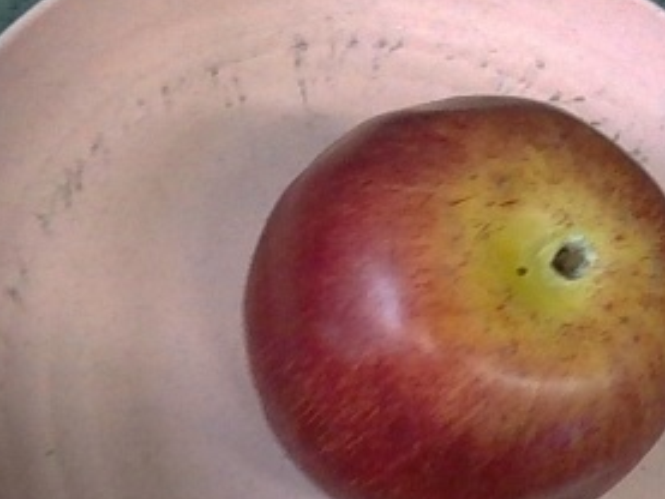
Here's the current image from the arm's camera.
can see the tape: no
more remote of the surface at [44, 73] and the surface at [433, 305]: the surface at [44, 73]
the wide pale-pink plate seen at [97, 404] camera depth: 18.9 centimeters
